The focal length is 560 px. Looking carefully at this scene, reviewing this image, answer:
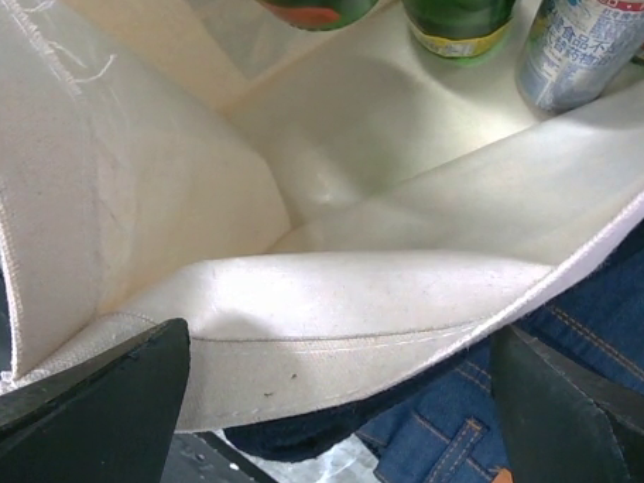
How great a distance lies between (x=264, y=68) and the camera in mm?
352

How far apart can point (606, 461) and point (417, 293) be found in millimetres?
70

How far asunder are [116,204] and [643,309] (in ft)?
0.869

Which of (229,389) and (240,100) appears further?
(240,100)

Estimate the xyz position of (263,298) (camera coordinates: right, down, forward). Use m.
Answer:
(-0.016, 0.015, 0.149)

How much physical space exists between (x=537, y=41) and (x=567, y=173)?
0.074 metres

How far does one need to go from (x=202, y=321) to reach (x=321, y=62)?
0.827 ft

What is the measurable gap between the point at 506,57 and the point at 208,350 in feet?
0.917

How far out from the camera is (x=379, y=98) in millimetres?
351

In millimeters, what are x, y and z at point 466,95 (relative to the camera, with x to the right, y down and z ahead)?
(89, -90, 341)

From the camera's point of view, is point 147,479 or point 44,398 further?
point 147,479

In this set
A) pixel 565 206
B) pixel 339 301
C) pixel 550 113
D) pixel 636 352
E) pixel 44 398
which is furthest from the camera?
pixel 550 113

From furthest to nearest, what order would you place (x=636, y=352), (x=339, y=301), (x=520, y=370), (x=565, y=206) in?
(x=636, y=352) → (x=565, y=206) → (x=339, y=301) → (x=520, y=370)

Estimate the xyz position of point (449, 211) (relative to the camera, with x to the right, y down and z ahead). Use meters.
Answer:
(0.066, -0.016, 0.284)

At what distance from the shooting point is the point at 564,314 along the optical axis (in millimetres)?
290

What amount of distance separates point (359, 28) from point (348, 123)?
61 millimetres

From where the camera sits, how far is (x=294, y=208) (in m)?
0.353

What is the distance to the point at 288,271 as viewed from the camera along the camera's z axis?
0.510ft

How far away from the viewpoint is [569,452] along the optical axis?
0.089 m

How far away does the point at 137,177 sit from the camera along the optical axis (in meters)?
0.168

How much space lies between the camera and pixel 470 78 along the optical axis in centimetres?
34.1

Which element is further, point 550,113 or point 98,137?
point 550,113

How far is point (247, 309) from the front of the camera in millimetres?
148
